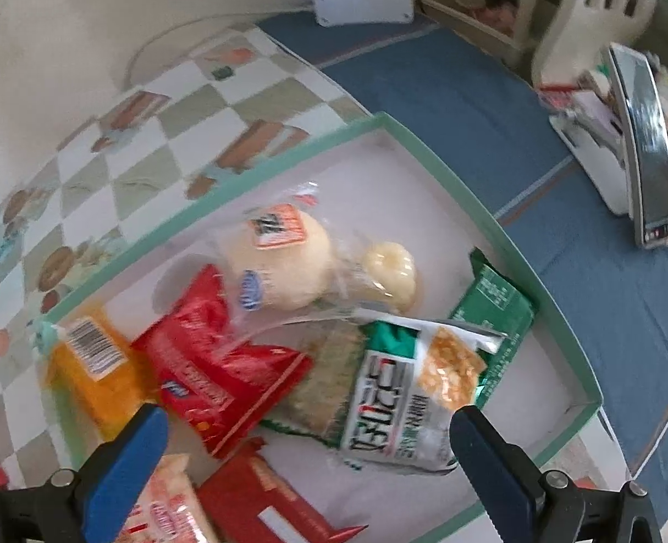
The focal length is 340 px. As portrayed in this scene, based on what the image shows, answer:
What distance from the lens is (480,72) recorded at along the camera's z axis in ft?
0.924

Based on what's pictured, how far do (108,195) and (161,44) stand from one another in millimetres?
222

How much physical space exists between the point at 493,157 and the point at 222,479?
0.281 meters

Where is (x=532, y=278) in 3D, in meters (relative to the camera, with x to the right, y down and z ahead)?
(0.111, 0.001, 0.165)

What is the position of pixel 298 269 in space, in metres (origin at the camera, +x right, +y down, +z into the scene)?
(-0.016, -0.001, 0.153)

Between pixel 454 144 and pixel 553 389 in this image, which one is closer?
pixel 553 389

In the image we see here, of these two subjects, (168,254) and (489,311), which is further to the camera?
(168,254)

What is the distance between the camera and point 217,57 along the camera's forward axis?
12.37 inches

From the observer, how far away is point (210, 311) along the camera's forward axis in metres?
0.158

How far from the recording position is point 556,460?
0.483 feet

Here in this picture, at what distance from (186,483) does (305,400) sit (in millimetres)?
73

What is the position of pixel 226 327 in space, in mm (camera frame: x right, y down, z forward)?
(-51, 26, 152)

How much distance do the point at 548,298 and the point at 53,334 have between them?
0.323 m

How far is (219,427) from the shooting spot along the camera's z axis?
14.4cm

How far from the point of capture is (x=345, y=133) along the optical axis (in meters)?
0.217

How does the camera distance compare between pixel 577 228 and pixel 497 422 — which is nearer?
pixel 497 422

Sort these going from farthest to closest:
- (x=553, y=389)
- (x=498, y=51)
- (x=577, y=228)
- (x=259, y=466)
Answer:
(x=498, y=51) > (x=577, y=228) > (x=553, y=389) > (x=259, y=466)

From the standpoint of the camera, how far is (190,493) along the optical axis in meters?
0.124

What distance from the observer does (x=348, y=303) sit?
0.152 meters

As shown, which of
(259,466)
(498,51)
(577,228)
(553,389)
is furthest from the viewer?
(498,51)

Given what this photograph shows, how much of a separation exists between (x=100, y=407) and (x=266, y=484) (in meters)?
0.097

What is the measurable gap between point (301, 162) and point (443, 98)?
0.153m

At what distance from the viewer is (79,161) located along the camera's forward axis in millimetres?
281
